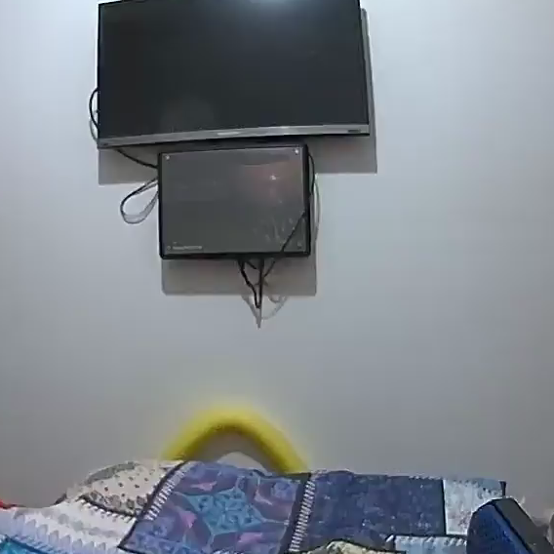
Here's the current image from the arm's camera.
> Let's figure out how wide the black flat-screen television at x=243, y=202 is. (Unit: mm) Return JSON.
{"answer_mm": 391}
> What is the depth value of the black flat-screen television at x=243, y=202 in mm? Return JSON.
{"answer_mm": 1506}
